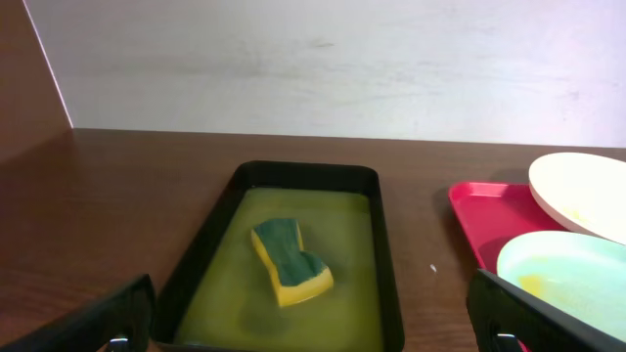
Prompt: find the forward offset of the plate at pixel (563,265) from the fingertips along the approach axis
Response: around 7.3 in

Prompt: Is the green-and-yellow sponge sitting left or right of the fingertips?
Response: left

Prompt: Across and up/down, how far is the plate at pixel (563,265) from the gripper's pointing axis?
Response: right by 10.3 in; down by 6.1 in

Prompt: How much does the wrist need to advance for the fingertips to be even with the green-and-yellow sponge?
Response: around 5.8 in

